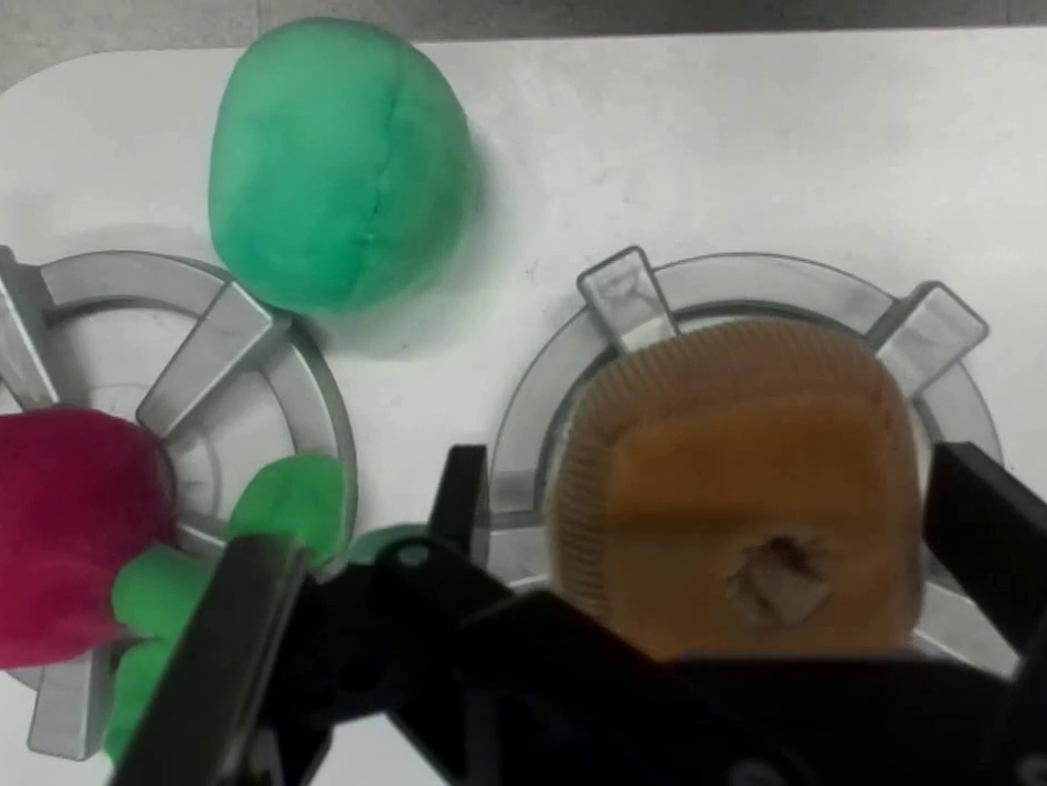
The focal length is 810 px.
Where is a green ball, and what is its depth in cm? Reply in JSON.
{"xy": [340, 154], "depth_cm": 17.5}
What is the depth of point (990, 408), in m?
0.217
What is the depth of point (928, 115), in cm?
21.8
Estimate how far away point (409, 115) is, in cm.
18.0
